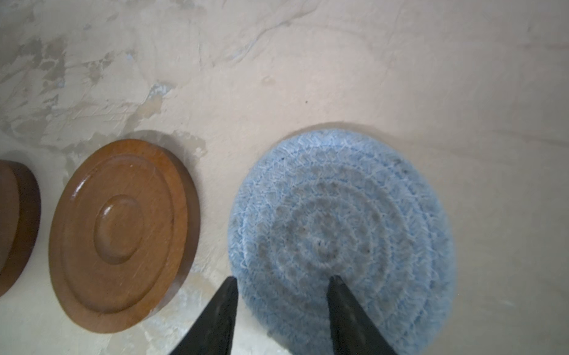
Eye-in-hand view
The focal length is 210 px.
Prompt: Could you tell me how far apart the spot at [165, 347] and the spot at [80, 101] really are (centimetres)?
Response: 19.1

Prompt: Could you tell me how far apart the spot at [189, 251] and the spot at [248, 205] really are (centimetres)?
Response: 4.4

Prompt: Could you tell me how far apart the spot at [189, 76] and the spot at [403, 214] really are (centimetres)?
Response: 15.7

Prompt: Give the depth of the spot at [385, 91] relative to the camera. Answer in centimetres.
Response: 11.3

